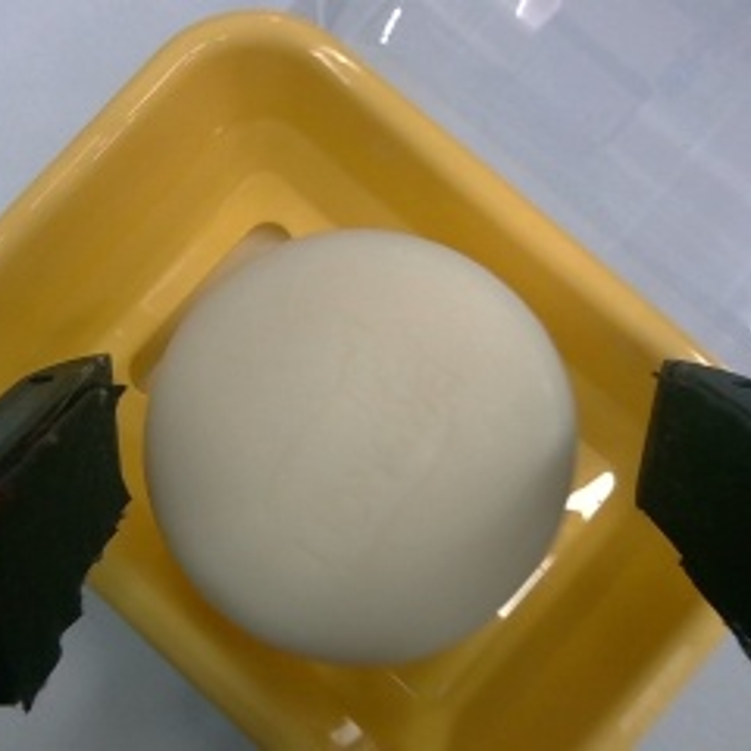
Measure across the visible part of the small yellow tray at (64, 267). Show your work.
True span ≈ 12.6 cm
Edge pixels: (63, 150), (653, 714)
Span in pixels = √((653 - 63)² + (714 - 150)²) = 816 px
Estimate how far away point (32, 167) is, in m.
0.15
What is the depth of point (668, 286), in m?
0.14
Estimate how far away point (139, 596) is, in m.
0.10
